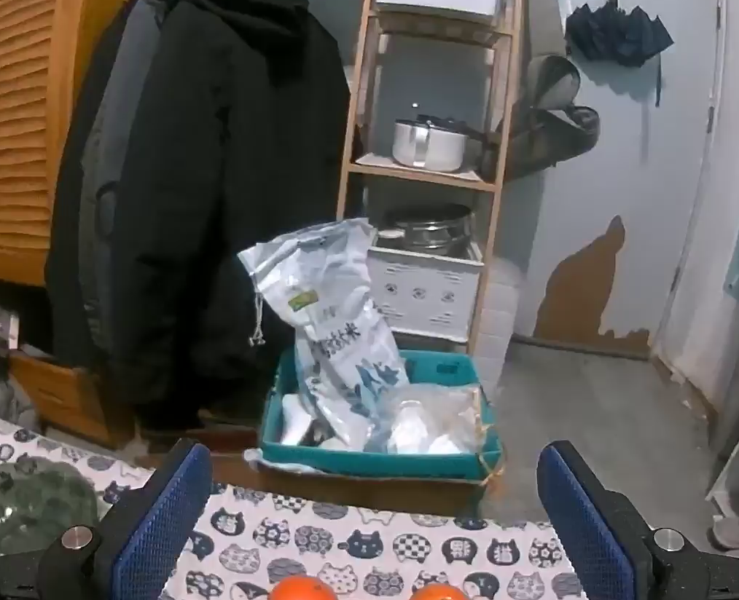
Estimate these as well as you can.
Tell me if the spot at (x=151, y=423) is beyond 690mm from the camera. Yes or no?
yes

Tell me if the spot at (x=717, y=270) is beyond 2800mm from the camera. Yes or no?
no

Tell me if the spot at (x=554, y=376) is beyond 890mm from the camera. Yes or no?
yes

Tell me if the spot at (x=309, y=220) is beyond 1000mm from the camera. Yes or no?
no

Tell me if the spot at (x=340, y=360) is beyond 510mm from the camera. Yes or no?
yes

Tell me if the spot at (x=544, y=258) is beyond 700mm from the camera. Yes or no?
yes

